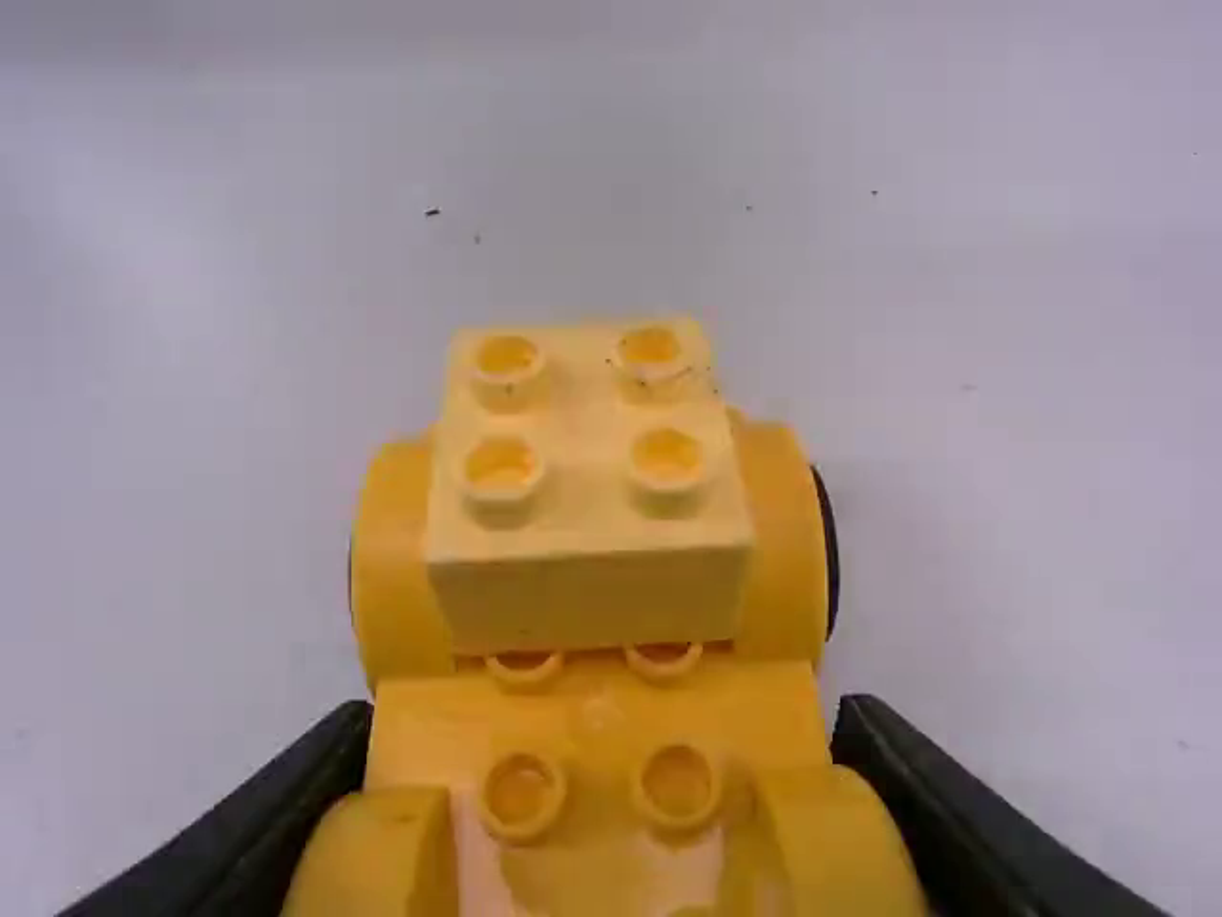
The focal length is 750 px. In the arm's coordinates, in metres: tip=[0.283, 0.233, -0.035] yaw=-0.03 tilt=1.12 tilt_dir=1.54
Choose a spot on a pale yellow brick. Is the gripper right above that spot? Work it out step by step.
Pale yellow brick: pixel (587, 419)
Spot straight below the gripper: (618, 742)
Offset right in the image ≈ -0.003 m
Offset up in the image ≈ 0.025 m
Image right, in the arm's axes = (cos(yaw), sin(yaw)) = (cos(-0.03), sin(-0.03)) = (1.000, -0.030)
Image up, in the arm's axes = (-sin(yaw), cos(yaw)) = (0.030, 1.000)
Move = offset right · image right + offset up · image up = -0.003 · (1.000, -0.030) + 0.025 · (0.030, 1.000) = (-0.002, 0.025) m
New position = tip + move = (0.283, 0.233) + (-0.002, 0.025) = (0.281, 0.258) m
Distance to move = √((-0.002)² + 0.025²) = 0.025 m
Lined up (within 0.02 m)? 0.025 ≥ 0.02, so no
